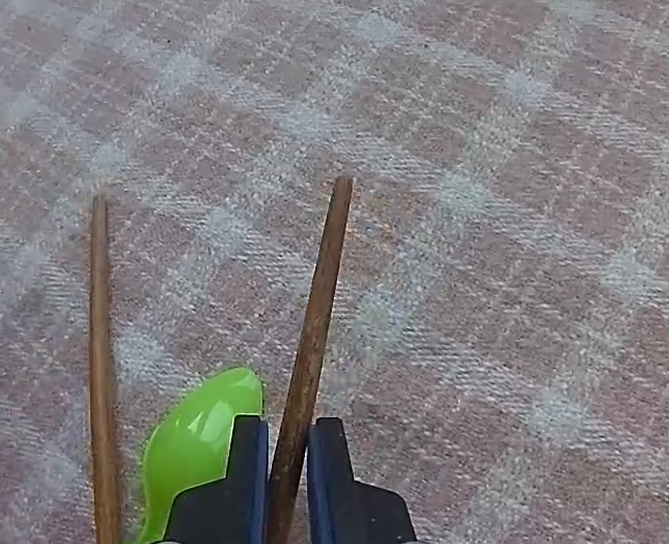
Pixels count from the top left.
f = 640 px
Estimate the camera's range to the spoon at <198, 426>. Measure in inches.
5.5 inches

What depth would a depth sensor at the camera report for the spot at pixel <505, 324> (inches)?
5.9 inches

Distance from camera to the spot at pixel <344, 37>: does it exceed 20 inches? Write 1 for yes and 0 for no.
0

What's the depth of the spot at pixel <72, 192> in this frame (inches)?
7.2 inches

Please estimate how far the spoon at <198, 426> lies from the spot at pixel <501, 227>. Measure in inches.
3.5 inches

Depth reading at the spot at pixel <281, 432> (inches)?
5.4 inches

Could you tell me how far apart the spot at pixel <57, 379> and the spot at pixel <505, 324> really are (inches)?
4.7 inches

